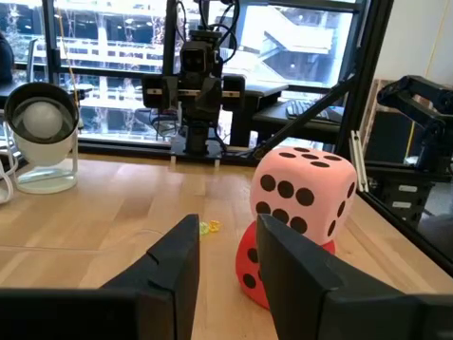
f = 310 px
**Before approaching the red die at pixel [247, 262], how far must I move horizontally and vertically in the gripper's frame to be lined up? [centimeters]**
right: 4.2 centimeters / down: 14.0 centimeters

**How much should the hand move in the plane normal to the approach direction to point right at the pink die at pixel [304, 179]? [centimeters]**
right: 8.6 centimeters / down: 4.3 centimeters

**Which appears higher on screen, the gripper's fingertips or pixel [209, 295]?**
the gripper's fingertips

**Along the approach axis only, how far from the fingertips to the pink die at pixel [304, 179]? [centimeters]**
around 16.1 centimeters

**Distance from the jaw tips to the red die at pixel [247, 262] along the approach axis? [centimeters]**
around 17.2 centimeters

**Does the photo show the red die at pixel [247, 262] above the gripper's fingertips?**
no

